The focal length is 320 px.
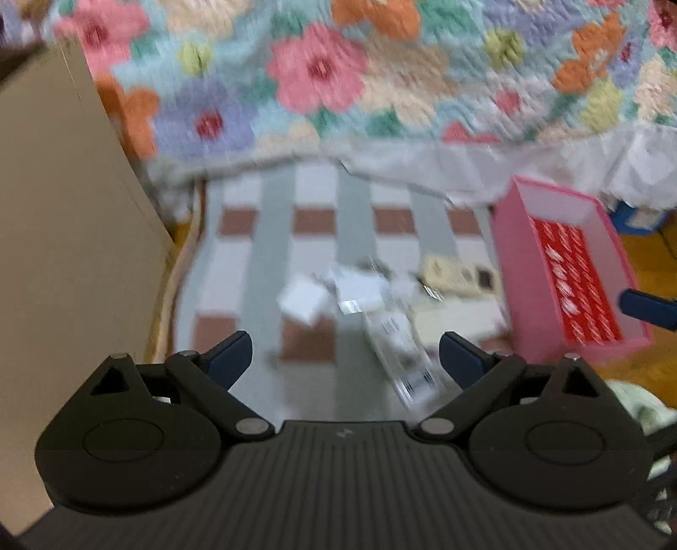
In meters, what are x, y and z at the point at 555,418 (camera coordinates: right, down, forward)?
(0.049, 0.036, 0.053)

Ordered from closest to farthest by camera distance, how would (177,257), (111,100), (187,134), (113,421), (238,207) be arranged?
(113,421) → (111,100) → (187,134) → (177,257) → (238,207)

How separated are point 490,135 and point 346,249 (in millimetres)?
310

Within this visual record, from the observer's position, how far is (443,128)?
47.3 centimetres

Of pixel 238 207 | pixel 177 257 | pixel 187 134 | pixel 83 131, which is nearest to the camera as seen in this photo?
pixel 83 131

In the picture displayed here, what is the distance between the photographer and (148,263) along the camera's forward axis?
41.1 cm

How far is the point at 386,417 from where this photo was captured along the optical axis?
0.346 metres

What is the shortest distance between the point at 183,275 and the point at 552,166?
2.265 feet

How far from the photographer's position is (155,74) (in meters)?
0.332

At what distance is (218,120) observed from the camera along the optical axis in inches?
16.91

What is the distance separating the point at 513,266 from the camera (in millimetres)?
433

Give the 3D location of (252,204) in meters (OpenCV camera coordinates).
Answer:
(-0.158, -0.101, 0.541)

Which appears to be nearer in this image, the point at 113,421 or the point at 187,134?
the point at 113,421

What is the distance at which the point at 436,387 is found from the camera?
1.141 ft

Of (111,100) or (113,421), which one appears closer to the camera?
(113,421)

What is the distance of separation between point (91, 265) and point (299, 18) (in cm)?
45.3

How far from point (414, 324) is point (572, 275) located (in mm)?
315

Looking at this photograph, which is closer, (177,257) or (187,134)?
(187,134)

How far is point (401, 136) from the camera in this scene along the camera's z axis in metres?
0.495

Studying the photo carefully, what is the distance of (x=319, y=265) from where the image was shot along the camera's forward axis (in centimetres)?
47.5

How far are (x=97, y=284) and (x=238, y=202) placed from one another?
0.991 ft

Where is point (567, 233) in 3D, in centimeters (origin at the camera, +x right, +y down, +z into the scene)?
(42.2, -5.2, 48.1)

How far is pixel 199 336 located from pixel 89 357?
169 mm
